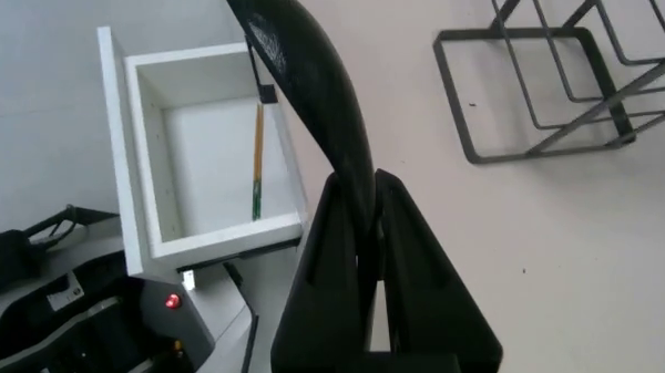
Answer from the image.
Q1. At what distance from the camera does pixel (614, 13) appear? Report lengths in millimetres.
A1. 362

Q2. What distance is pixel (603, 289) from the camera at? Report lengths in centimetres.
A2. 27.1

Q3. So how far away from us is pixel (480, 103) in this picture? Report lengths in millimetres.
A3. 297

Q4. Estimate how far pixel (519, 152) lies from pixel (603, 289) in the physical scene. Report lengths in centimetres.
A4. 12.4

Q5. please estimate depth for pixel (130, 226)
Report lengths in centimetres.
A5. 47.1

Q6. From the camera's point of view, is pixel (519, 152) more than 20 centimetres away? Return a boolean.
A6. true

